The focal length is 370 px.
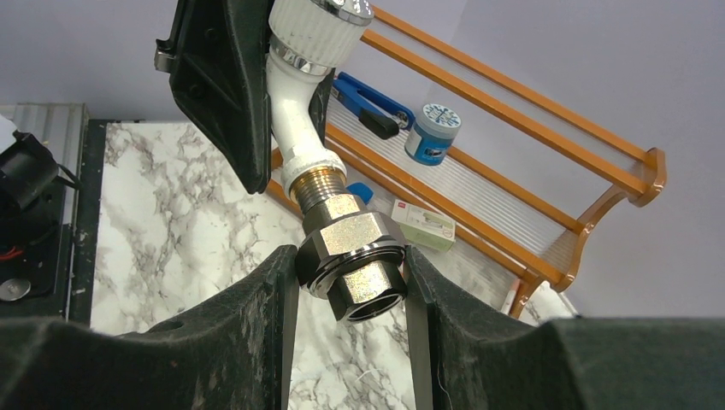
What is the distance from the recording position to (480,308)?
84mm

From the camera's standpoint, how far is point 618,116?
0.560 m

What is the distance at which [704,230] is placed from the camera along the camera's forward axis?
0.485 meters

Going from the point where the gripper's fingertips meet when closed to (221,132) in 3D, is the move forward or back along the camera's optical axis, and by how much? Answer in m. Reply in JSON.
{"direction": "forward", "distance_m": 0.035}

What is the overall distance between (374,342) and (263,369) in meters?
0.442

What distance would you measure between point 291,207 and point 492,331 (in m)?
0.579

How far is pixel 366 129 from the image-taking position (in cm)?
58.2

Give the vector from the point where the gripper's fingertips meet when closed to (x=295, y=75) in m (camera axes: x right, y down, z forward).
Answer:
(-0.024, -0.075, 0.009)

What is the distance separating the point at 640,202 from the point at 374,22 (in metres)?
0.409

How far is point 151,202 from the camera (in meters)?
0.567

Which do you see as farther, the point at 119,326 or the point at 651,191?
the point at 119,326

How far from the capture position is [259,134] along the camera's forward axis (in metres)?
0.162

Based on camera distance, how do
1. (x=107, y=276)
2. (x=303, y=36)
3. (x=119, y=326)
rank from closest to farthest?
(x=303, y=36), (x=119, y=326), (x=107, y=276)

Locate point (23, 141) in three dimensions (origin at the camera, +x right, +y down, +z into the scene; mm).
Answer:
(-375, -73, 404)

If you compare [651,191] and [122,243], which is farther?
[122,243]

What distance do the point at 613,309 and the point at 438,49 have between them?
0.503 metres

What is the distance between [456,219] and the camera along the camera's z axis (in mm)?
495

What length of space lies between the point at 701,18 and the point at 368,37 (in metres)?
0.419

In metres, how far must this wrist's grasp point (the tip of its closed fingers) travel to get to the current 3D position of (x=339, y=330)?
0.391

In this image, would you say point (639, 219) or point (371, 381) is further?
point (639, 219)

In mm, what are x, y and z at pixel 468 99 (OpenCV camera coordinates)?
(125, -129, 442)

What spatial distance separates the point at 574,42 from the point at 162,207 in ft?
2.333

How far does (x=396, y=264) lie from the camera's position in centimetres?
12.8

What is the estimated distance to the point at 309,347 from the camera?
0.481 m

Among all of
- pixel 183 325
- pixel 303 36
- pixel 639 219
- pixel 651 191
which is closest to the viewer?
pixel 183 325

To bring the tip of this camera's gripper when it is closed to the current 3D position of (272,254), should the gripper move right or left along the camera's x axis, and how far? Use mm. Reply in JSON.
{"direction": "left", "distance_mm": 28}

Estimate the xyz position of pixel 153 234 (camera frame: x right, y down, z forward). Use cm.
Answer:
(-30.4, 3.9, 53.1)
